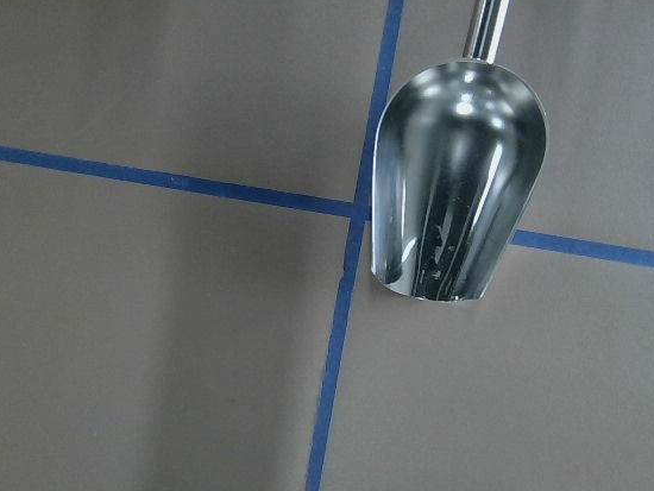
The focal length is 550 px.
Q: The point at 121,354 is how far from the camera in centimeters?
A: 37.7
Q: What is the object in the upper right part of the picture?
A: A shiny metal scoop
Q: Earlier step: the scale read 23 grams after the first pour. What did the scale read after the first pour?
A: 23 grams
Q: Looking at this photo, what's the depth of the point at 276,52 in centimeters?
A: 35.9
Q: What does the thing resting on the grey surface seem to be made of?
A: It seems to be made of shiny, polished metal, probably stainless steel.
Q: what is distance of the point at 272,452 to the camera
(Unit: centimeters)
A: 37.1
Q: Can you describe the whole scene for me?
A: A shiny metal scoop lies on a plain grey surface, with its handle running out of the top of the picture. Blue lines cross the surface, meeting near the scoop's left side. The rest of the surface is empty.
